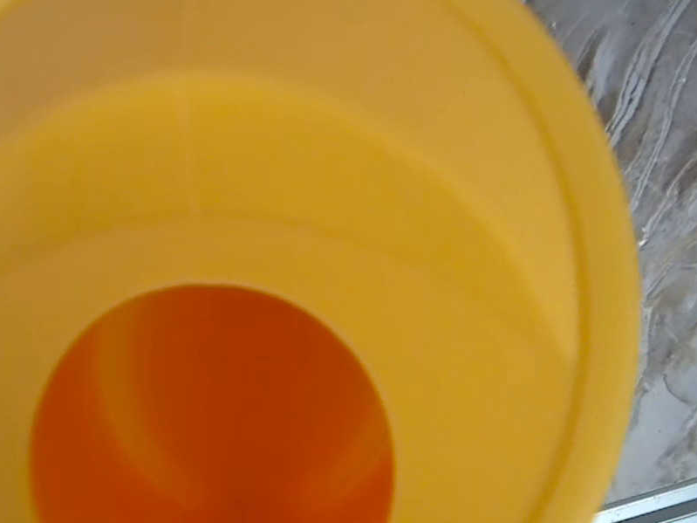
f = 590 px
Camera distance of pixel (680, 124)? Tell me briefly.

In camera coordinates, pixel (680, 124) has a depth of 320 mm.

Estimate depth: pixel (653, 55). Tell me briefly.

Looking through the camera, pixel (653, 55) is about 313 mm away.

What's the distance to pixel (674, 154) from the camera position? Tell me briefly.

Along the camera's viewing axis, pixel (674, 154) is 322 mm out.

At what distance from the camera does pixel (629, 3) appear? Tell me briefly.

Relative to the camera, pixel (629, 3) sits at a depth of 308 mm.

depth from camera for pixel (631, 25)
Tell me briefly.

Measured from the camera, pixel (631, 25) is 310 mm away.

